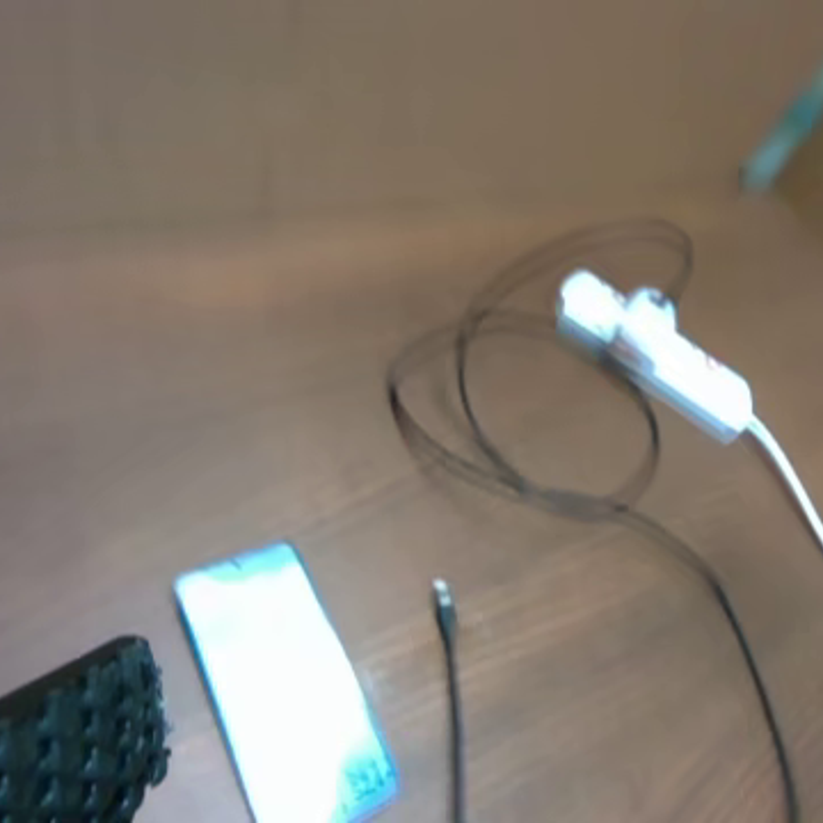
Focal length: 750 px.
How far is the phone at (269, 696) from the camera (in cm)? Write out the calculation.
Real size ≈ 7.6 cm
Edges: (217, 715), (351, 668)
Size in the image = √((351 − 217)² + (715 − 668)²) = 142 px
Distance = focal length × real size ÷ size in the image = 750 × 7.6 ÷ 142 = 40.1 cm
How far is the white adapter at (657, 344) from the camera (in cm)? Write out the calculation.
Real size ≈ 22.0 cm
Edges: (566, 279), (753, 414)
Size in the image = √((753 − 566)² + (414 − 279)²) = 231 px
Distance = focal length × real size ÷ size in the image = 750 × 22.0 ÷ 231 = 71.4 cm
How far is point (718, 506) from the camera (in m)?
0.650
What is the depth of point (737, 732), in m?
0.523
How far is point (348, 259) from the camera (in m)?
0.663
